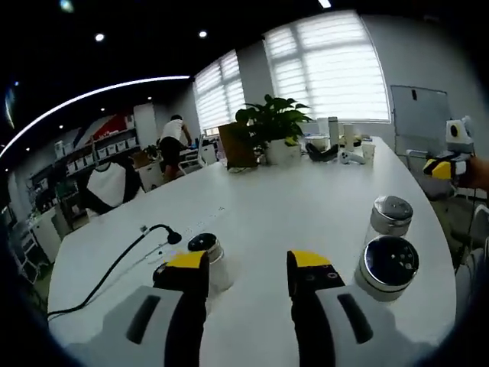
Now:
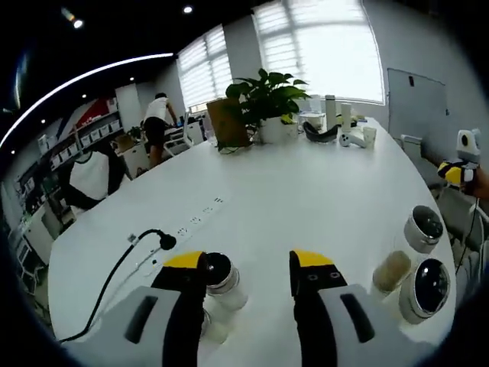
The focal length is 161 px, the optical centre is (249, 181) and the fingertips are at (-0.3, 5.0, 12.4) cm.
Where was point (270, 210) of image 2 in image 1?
[268, 217]
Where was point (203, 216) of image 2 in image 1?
[208, 221]
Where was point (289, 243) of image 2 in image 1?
[286, 245]
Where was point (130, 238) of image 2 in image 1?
[142, 229]
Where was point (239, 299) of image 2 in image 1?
[226, 277]
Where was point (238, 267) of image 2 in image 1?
[232, 258]
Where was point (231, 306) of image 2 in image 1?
[217, 286]
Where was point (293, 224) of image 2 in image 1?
[287, 228]
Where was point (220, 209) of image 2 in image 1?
[224, 216]
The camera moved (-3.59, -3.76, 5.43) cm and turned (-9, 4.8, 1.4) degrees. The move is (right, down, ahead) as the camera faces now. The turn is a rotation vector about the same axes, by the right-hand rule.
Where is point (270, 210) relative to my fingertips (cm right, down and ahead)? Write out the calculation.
In image 1: (268, 217)
Lens distortion: small
Corrected for the turn = (268, 217) rotated by (9, -4.8, -1.4) degrees = (255, 191)
Disparity in y = 191 − 210 = -19 px
Pixels from centre = 191 − 181 = 10 px
Depth = (focal length × move down − pixels from centre × move ahead) ÷ disparity = (161 × (-3.76) − 10 × 5.43) ÷ (-19) = (-605.36 − 54.3) ÷ (-19) = -659.66 ÷ (-19) = 34.7 cm
Right of the camera = (x − centre x) × depth ÷ focal length = (270 − 249) × 34.7 ÷ 161 = 4.5 cm
Down from the camera = (y − centre y) × depth ÷ focal length = (210 − 181) × 34.7 ÷ 161 = 6.3 cm
From the fingertips = (right, down, depth) − fingertips = (4.5, 6.3, 34.7) − (-0.3, 5.0, 12.4) = (4.8, 1.3, 22.3) cm
Between the fingers? no
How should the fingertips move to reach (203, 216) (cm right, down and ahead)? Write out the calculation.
In image 1: (208, 221)
Lens distortion: small
Corrected for the turn = (208, 221) rotated by (9, -4.8, -1.4) degrees = (195, 197)
Disparity in y = 197 − 216 = -19 px
Pixels from centre = 197 − 181 = 16 px
Depth = (focal length × move down − pixels from centre × move ahead) ÷ disparity = (161 × (-3.76) − 16 × 5.43) ÷ (-19) = (-605.36 − 86.88) ÷ (-19) = -692.24 ÷ (-19) = 36.4 cm
Right of the camera ≈ -10.9 cm
Down from the camera ≈ 8.3 cm
From the fingertips = (right, down, depth) − fingertips = (-10.9, 8.3, 36.4) − (-0.3, 5.0, 12.4) = (-10.6, 3.3, 24.0) cm
Between the fingers? no
